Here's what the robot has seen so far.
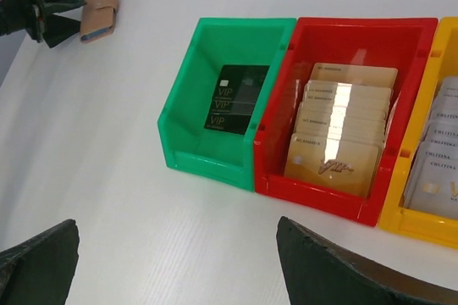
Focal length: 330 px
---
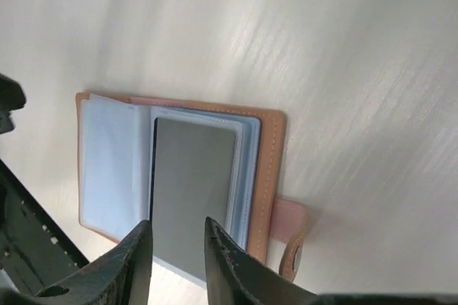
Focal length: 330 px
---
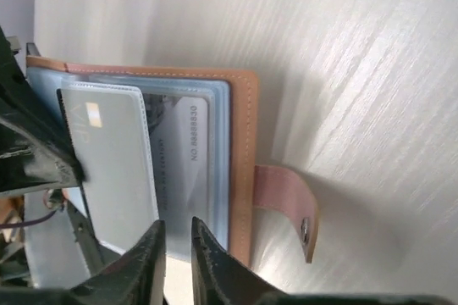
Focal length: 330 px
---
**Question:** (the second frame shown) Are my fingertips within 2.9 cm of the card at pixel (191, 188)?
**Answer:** No

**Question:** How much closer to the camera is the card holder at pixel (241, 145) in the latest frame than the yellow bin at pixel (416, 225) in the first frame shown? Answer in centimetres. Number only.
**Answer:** 14

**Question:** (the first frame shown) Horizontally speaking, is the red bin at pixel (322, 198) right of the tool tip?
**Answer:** Yes

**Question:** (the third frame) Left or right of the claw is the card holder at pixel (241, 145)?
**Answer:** right

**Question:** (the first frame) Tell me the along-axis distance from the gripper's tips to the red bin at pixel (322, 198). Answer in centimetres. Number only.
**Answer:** 11

